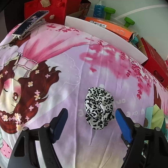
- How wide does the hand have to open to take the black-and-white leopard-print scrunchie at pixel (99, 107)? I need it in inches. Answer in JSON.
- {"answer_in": 2.0}
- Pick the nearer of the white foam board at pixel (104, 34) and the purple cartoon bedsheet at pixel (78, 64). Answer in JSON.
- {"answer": "purple cartoon bedsheet"}
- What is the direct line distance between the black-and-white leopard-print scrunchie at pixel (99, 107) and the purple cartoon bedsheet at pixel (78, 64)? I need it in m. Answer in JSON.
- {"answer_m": 0.113}
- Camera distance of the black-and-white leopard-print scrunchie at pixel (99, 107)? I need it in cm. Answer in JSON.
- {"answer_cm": 13.7}
